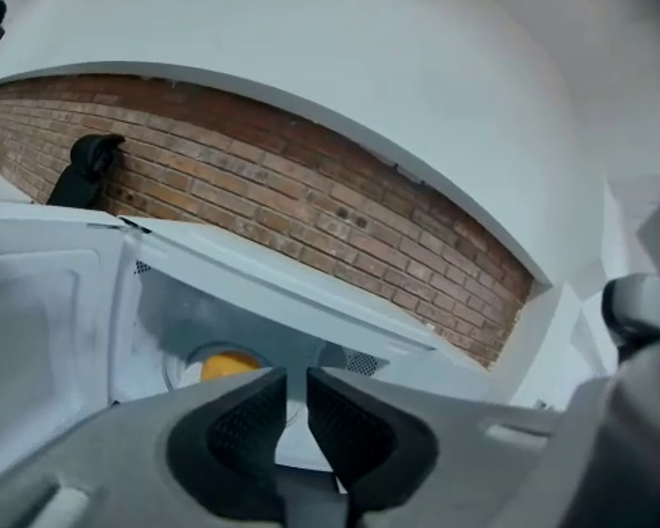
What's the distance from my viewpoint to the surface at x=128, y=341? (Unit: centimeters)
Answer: The scene depth at the surface at x=128, y=341 is 15.1 centimeters.
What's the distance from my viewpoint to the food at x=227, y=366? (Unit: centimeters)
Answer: The scene depth at the food at x=227, y=366 is 23.0 centimeters.
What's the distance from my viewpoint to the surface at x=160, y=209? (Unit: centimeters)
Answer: The scene depth at the surface at x=160, y=209 is 53.9 centimeters.
